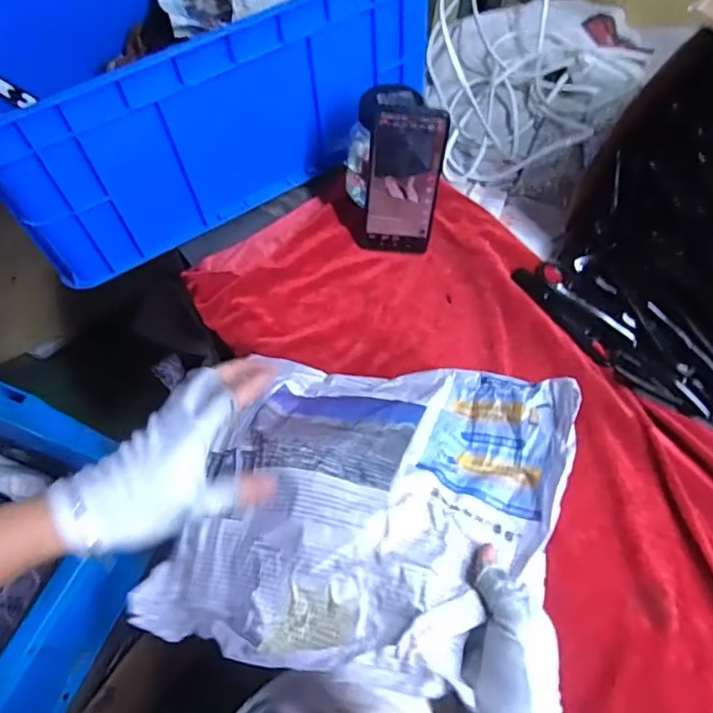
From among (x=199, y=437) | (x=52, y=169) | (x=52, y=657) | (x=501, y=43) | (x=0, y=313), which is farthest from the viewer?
(x=0, y=313)

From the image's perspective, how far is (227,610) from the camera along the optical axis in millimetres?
424

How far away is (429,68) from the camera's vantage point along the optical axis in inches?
30.59

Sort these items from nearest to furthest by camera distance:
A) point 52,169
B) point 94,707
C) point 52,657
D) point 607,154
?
point 52,657, point 52,169, point 607,154, point 94,707

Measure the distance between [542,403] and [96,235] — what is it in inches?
18.68

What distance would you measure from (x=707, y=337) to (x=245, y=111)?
1.765 ft

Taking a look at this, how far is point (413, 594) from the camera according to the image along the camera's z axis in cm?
35.2

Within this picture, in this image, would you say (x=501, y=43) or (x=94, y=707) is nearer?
(x=94, y=707)

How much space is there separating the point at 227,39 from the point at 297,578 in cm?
48.1

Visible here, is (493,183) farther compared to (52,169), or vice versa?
(493,183)

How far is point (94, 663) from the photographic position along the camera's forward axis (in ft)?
1.795

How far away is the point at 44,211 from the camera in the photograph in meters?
0.555

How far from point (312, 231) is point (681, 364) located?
0.431 metres

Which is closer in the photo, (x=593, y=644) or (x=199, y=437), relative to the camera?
(x=199, y=437)

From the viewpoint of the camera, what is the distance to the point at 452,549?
38.7 centimetres

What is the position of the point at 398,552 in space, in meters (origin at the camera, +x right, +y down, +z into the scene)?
(0.028, 0.132, 0.376)

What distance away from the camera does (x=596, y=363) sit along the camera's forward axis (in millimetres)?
600

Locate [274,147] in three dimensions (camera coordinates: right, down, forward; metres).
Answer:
(-0.094, -0.240, 0.652)

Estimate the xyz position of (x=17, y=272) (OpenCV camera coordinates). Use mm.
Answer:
(-611, -151, 1021)

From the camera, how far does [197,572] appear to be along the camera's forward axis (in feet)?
1.525

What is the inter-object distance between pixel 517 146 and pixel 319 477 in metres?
0.565

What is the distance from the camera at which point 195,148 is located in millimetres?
595

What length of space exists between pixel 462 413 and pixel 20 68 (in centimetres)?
73.5
